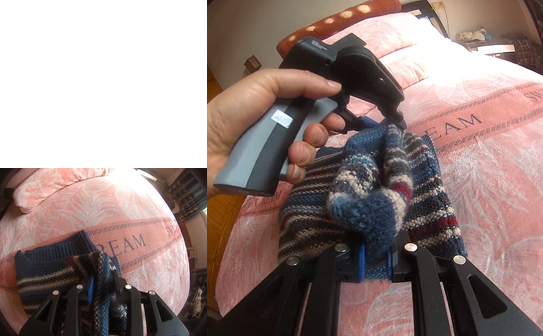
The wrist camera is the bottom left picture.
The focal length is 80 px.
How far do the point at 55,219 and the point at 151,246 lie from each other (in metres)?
0.329

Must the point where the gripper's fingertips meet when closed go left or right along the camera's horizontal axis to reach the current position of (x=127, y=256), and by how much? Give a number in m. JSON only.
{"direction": "right", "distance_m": 0.064}

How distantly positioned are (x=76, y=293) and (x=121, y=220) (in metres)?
0.240

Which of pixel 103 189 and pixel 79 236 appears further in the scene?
pixel 103 189

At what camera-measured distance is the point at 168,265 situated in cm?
25.1

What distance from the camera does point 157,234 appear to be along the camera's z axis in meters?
0.264

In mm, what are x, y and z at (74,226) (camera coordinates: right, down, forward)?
(-85, -75, 204)

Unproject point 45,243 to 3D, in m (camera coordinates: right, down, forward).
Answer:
(-0.164, -0.025, 0.177)

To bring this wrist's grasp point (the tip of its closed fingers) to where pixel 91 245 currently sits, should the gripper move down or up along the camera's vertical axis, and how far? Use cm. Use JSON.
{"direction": "up", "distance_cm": 5.1}

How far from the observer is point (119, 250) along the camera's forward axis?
0.215 meters

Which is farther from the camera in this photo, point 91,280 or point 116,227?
point 116,227

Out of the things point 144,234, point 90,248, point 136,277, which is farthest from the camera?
point 144,234

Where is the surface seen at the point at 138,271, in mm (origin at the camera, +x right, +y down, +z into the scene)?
(102, 55, 215)

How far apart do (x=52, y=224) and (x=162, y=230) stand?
0.430 meters

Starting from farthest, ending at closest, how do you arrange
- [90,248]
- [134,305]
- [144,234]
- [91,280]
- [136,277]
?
[144,234] > [136,277] > [90,248] > [91,280] > [134,305]

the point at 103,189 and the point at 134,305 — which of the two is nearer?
the point at 134,305

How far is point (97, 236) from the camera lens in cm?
21.1

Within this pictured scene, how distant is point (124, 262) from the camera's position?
21.1 centimetres

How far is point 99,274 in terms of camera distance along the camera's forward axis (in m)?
0.096

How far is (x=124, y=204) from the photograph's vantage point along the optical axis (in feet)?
0.835

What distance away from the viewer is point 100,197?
0.241 m

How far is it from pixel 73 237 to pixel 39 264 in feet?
0.365

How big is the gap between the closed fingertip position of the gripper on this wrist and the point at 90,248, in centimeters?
6.5

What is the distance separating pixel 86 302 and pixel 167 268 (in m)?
0.332

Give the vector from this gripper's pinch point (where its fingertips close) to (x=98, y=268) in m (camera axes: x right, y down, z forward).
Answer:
(-0.007, -0.015, -0.030)

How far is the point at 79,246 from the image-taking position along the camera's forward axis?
17.3 centimetres

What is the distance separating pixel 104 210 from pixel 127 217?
8.1 cm
